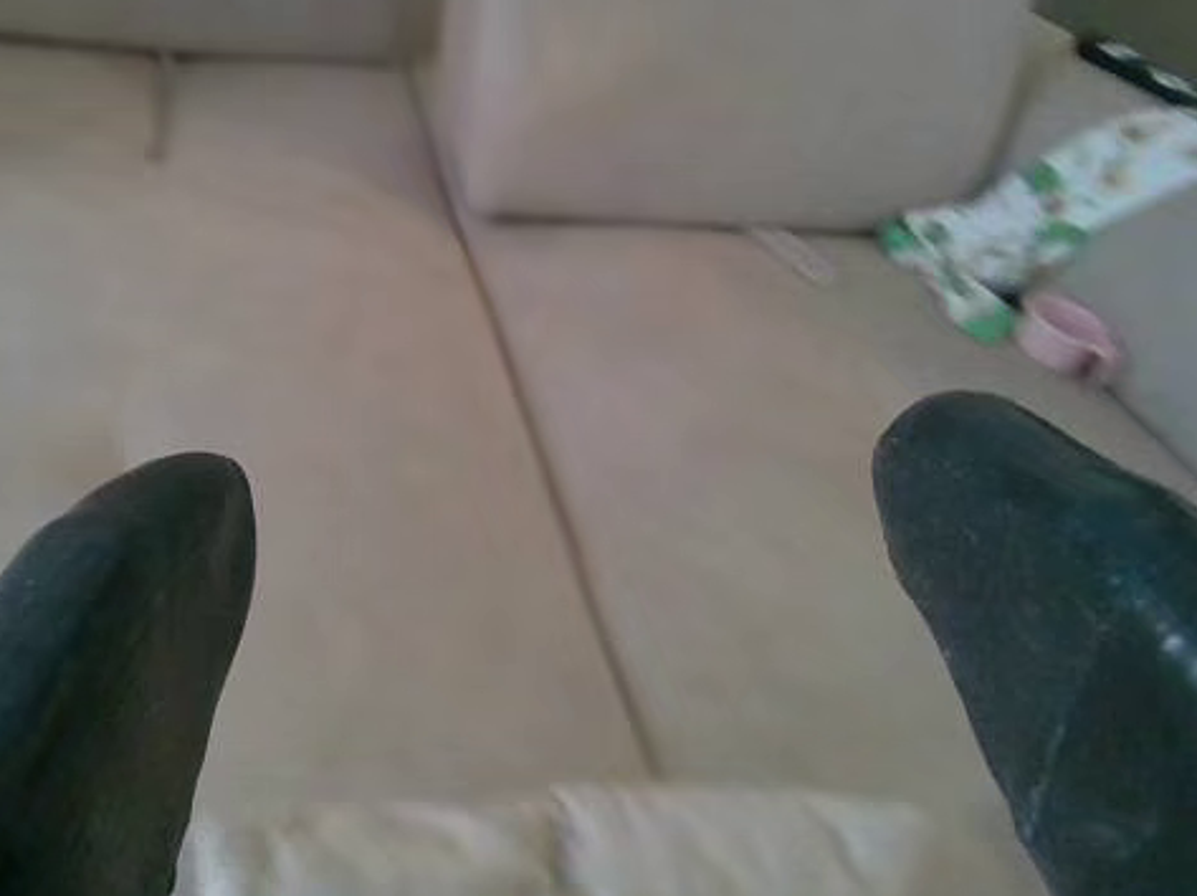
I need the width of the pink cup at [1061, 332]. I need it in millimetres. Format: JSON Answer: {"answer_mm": 93}
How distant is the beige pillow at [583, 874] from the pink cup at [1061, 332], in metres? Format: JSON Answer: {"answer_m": 0.772}
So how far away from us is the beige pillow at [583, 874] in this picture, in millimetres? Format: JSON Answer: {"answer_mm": 361}
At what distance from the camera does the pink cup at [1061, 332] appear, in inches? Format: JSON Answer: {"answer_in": 36.0}
